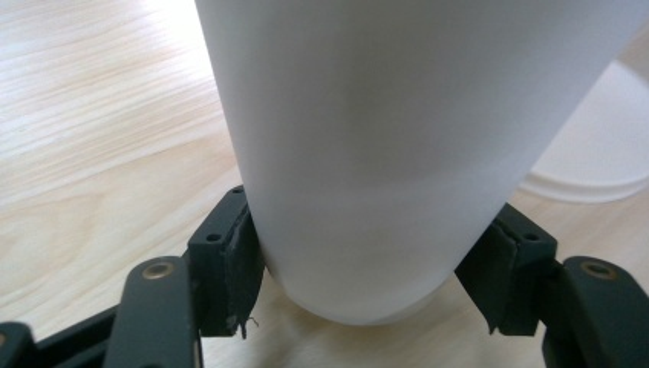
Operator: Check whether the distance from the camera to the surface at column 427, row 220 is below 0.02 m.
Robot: nope
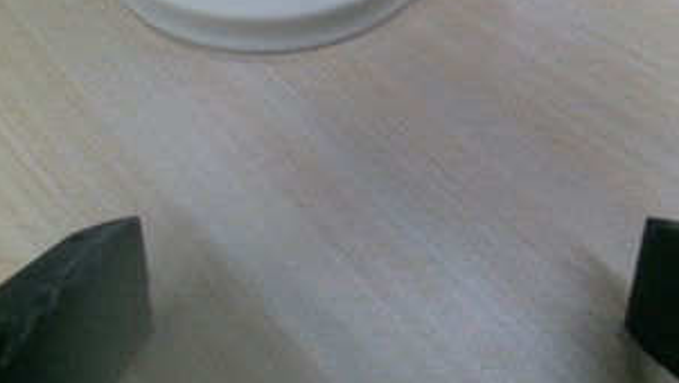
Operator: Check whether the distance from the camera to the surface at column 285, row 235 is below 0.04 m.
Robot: nope
